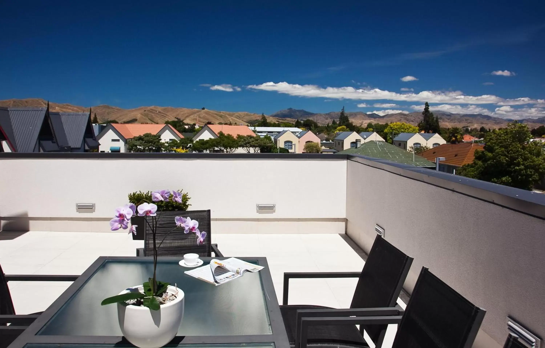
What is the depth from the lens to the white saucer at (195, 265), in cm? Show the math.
Edge pixels: (178, 264), (203, 262)
True size parallel to the image plane ≈ 14.2 cm
Size in the image = sqrt((203 - 178)^2 + (264 - 262)^2) = 25 px
Focal length ≈ 370 px
Distance = focal length * true size / size in the image = 370 * 14.2 / 25 = 210.2 cm
